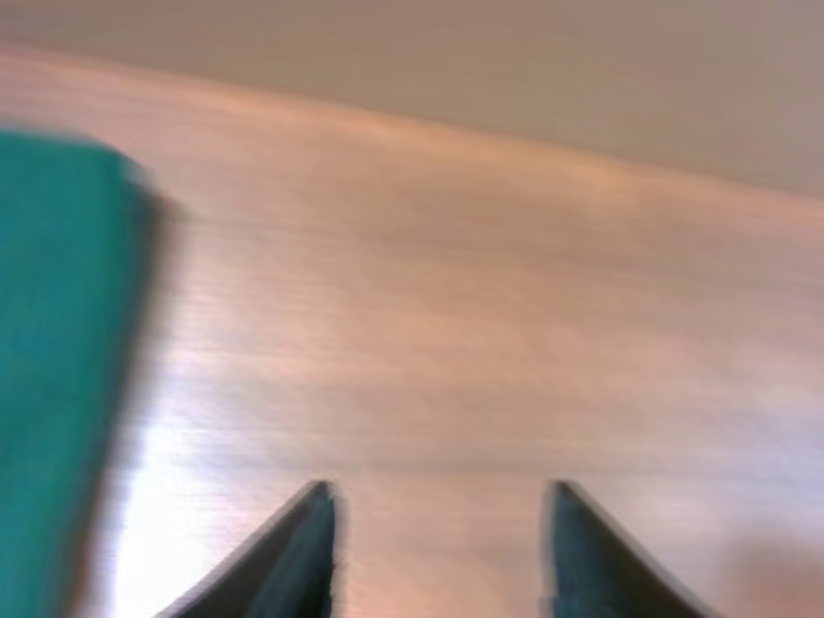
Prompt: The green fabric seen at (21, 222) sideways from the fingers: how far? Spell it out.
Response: Twenty centimetres left

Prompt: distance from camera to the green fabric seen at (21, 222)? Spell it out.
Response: Twenty-six centimetres

